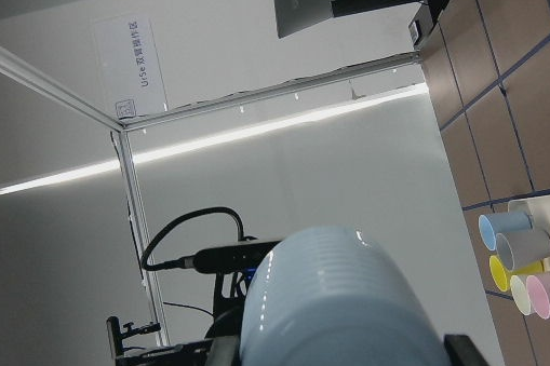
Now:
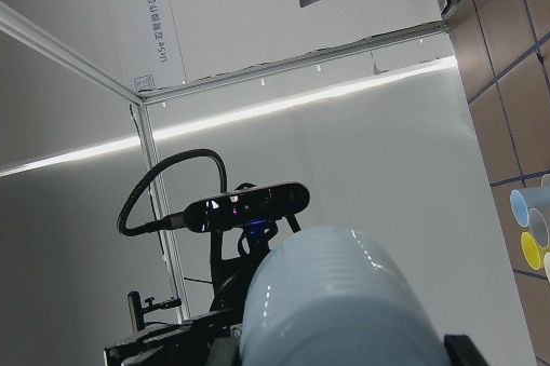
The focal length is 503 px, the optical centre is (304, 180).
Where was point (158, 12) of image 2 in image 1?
[139, 38]
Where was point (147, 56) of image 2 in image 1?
[128, 81]
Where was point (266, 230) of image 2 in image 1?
moved
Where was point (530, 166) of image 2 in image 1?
[497, 192]
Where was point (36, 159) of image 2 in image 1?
[14, 183]
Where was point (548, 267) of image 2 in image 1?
[514, 289]
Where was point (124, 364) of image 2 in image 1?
moved
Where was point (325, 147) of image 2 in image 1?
[304, 170]
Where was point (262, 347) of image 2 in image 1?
moved
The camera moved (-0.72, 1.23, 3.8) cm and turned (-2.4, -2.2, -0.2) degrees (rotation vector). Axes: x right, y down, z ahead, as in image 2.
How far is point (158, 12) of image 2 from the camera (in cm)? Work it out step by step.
In image 1: (139, 38)
Lens distortion: small
Corrected for the turn = (139, 38) rotated by (2.4, 2.2, 0.2) degrees = (159, 16)
Shift in y = 16 - 12 = 4 px, too small to triangulate
Depth ≈ 275.2 cm
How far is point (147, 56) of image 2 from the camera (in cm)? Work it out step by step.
In image 1: (128, 81)
Lens distortion: small
Corrected for the turn = (128, 81) rotated by (2.4, 2.2, 0.2) degrees = (148, 60)
Shift in y = 60 - 56 = 4 px, too small to triangulate
Depth ≈ 274.9 cm
